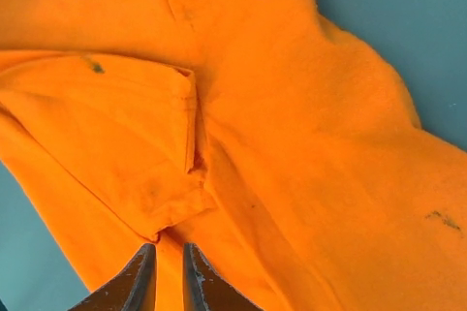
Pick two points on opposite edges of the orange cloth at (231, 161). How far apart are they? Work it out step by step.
Physical size: about 22.2 cm
Endpoints: (75, 268), (381, 60)
Size in the image = sqrt((381 - 75)^2 + (268 - 60)^2) = 370 px
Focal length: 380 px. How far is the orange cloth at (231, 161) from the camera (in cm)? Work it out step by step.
Depth = focal length * physical size / size in the image = 380 * 22.2 / 370 = 22.8 cm
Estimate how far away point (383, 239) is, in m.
0.180
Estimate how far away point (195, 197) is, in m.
0.217
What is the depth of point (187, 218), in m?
0.222
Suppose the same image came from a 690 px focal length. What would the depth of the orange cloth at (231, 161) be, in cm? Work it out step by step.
Depth = focal length * physical size / size in the image = 690 * 22.2 / 370 = 41.4 cm
